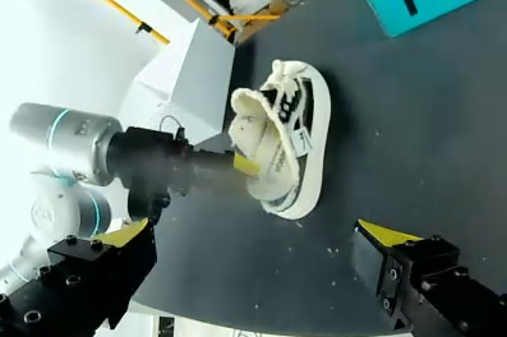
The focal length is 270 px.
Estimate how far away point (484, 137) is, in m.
0.226
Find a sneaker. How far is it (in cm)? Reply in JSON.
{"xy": [289, 142], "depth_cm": 33.9}
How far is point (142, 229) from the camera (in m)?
0.098
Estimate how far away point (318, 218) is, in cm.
33.9
